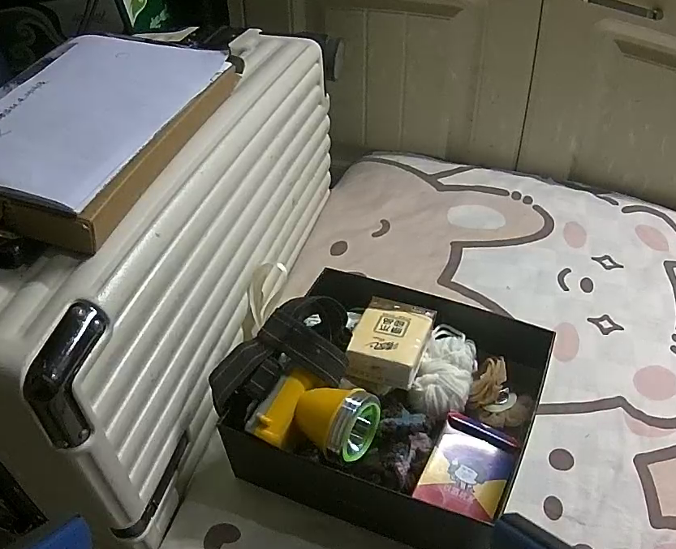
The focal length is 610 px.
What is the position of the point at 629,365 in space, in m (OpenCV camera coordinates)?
(0.270, 0.074, 0.508)

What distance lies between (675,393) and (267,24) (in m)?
0.614

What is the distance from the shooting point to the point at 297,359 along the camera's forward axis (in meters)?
0.396

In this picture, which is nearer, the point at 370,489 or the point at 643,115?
the point at 370,489

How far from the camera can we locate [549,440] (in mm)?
448

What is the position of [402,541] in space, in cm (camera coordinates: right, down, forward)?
(4.7, 18.2, 38.5)

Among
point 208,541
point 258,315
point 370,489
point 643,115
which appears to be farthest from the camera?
point 643,115

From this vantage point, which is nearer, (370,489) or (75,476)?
(75,476)

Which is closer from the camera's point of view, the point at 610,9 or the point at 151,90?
the point at 151,90

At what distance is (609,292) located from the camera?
583 mm

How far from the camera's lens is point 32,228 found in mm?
321

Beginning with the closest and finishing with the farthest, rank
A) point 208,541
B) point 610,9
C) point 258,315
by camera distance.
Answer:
point 208,541 < point 258,315 < point 610,9

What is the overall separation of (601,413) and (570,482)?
0.255 feet

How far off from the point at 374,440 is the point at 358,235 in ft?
0.965

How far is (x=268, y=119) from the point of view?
48.9cm

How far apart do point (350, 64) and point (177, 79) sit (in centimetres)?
35.2

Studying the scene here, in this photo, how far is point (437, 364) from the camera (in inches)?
17.94

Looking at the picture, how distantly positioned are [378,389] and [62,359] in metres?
0.238

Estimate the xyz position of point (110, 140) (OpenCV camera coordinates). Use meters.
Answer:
(-0.140, -0.088, 0.356)

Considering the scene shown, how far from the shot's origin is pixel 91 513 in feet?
1.152

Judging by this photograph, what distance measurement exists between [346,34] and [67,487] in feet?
1.937

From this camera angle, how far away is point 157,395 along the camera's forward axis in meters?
0.378

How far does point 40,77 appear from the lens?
41.3 cm
